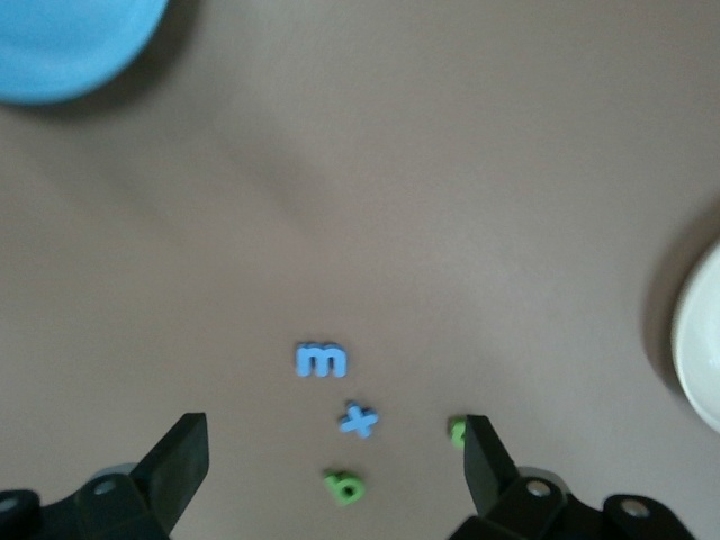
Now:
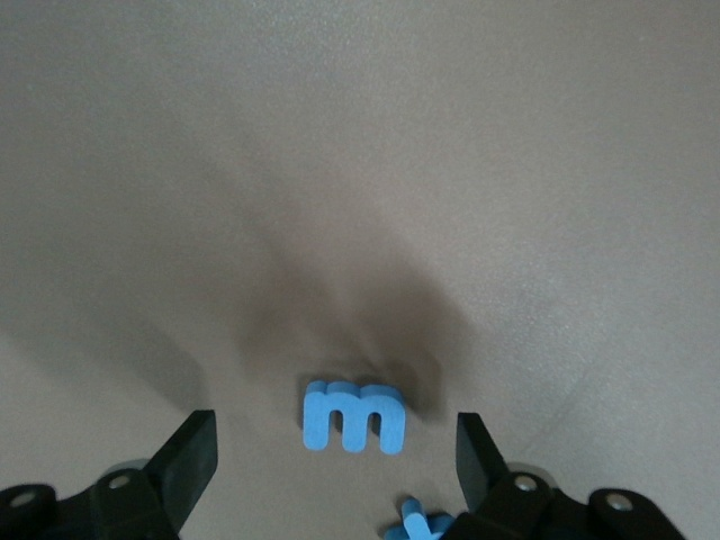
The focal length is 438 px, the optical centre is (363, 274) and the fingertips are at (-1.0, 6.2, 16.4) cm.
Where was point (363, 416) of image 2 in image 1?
[325, 359]
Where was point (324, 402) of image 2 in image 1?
[306, 352]
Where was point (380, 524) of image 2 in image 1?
[337, 416]
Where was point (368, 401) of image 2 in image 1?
[328, 351]
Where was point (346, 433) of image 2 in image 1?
[317, 368]
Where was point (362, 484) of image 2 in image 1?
[326, 395]
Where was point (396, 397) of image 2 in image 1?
[342, 349]
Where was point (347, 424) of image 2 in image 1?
[317, 363]
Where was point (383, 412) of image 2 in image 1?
[335, 356]
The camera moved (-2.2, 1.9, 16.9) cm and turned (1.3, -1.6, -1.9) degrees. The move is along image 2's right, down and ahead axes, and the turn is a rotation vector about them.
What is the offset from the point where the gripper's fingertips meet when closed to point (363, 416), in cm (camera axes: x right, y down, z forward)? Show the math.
In image 1: (325, 359)
Lens distortion: small
Without the rotation = (325, 359) rotated by (-1.3, 1.6, 1.9) degrees = (334, 368)
Disparity in y = 368 − 416 = -48 px
Pixels from centre = 368 − 274 = 94 px
Depth = (focal length × move down − pixels from centre × move ahead) ÷ disparity = (438 × 1.9 − 94 × 16.9) ÷ (-48) = (832.2 − 1588.6) ÷ (-48) = -756.4 ÷ (-48) = 15.8 cm
Right of the camera = (x − centre x) × depth ÷ focal length = (363 − 363) × 15.8 ÷ 438 = 0.0 cm
Down from the camera = (y − centre y) × depth ÷ focal length = (416 − 274) × 15.8 ÷ 438 = 5.1 cm
Offset = (right, down, depth) − fingertips = (0.0, 5.1, 15.8) − (-1.0, 6.2, 16.4) = (1.0, -1.1, -0.6) cm
Between the fingers? maybe
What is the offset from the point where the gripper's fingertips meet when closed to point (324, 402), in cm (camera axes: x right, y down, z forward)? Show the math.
In image 1: (306, 352)
Lens distortion: small
Without the rotation = (306, 352) rotated by (-1.3, 1.6, 1.9) degrees = (315, 360)
Disparity in y = 360 − 402 = -42 px
Pixels from centre = 360 − 274 = 86 px
Depth = (focal length × move down − pixels from centre × move ahead) ÷ disparity = (438 × 1.9 − 86 × 16.9) ÷ (-42) = (832.2 − 1453.4) ÷ (-42) = -621.2 ÷ (-42) = 14.8 cm
Right of the camera = (x − centre x) × depth ÷ focal length = (324 − 363) × 14.8 ÷ 438 = -1.3 cm
Down from the camera = (y − centre y) × depth ÷ focal length = (402 − 274) × 14.8 ÷ 438 = 4.3 cm
Offset = (right, down, depth) − fingertips = (-1.3, 4.3, 14.8) − (-1.0, 6.2, 16.4) = (-0.3, -1.9, -1.6) cm
Between the fingers? no
